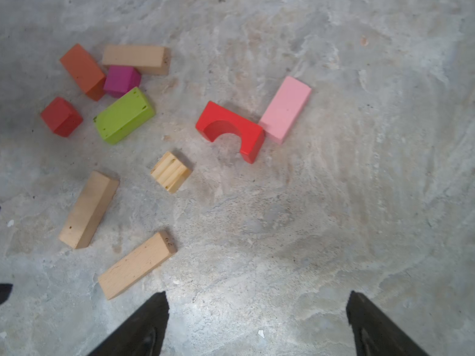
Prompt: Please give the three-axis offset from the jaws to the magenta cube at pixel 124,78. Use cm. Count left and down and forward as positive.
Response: 14.7, -8.8, 19.9

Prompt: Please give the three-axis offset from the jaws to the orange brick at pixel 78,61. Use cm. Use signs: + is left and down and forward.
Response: 20.7, -10.5, 21.8

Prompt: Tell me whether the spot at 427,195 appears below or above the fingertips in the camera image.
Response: above

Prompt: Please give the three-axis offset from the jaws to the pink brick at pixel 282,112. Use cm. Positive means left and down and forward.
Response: -2.8, -5.8, 15.5

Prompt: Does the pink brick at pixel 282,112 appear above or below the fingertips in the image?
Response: above

